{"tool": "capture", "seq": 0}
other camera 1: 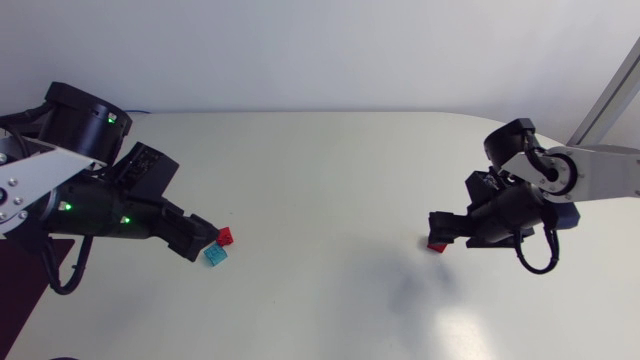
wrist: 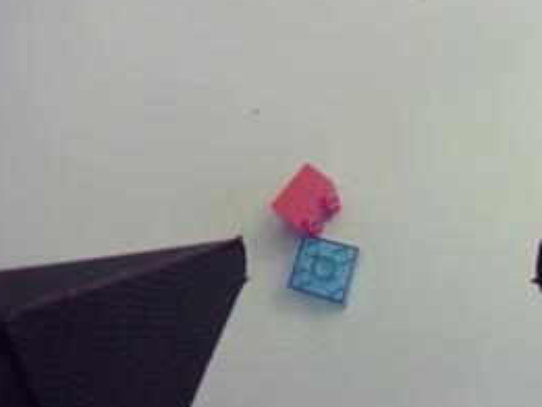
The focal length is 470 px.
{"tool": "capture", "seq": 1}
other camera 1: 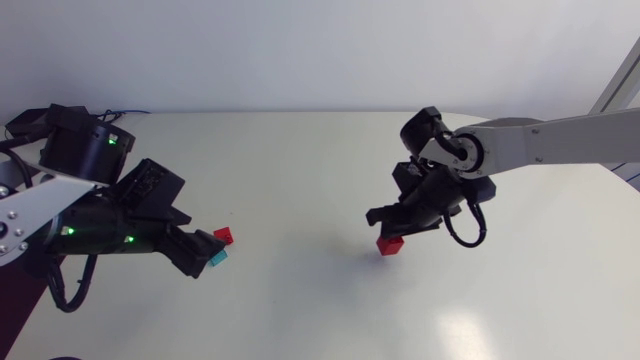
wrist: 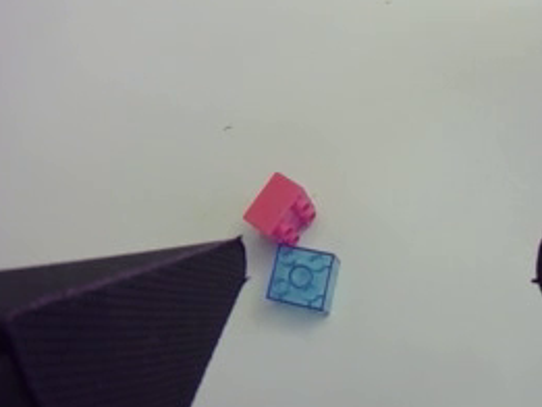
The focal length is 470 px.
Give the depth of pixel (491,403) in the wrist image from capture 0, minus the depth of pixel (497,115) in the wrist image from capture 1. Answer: -4.0 centimeters
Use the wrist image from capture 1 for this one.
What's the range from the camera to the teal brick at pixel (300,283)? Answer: 24.4 centimeters
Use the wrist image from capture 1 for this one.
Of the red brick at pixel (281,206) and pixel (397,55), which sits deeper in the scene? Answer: pixel (397,55)
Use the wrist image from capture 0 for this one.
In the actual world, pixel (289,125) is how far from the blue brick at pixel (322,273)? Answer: 10.2 centimeters
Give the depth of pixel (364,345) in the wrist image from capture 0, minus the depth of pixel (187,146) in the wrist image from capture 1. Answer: -6.6 centimeters
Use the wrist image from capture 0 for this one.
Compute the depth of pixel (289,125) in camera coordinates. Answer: 30.1 centimeters
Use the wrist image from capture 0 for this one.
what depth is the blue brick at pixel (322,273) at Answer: 24.9 centimeters
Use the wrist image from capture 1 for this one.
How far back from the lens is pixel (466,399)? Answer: 21.6 centimeters
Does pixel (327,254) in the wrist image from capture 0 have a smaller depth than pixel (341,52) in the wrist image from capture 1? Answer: yep
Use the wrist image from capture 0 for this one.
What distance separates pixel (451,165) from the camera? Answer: 26.5 centimeters
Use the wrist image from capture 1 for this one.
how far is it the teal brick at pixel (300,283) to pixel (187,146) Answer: 12.8 centimeters
